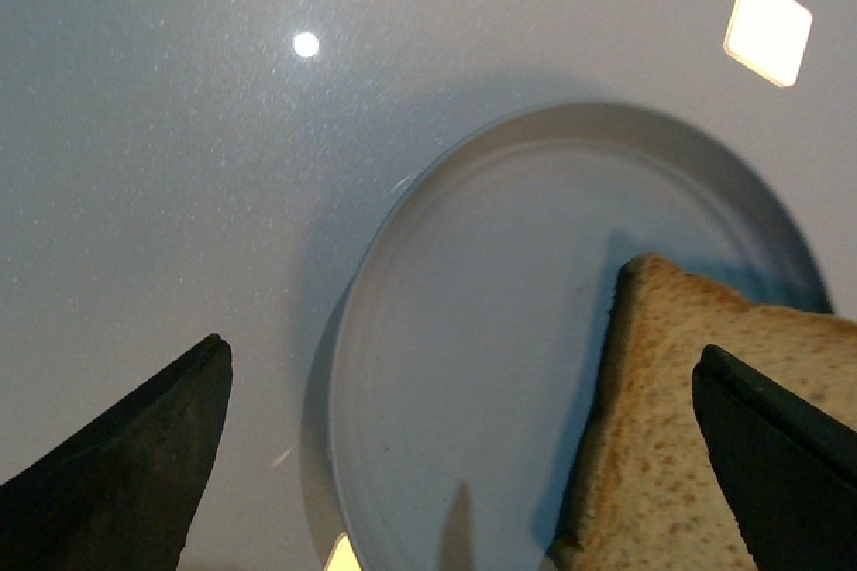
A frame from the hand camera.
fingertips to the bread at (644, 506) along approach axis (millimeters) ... 34
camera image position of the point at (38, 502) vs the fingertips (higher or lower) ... lower
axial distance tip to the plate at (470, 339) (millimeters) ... 71
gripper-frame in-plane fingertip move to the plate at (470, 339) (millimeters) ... right 12, then down 55
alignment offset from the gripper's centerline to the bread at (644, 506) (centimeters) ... right 7, then down 9
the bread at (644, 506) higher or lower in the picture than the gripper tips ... lower
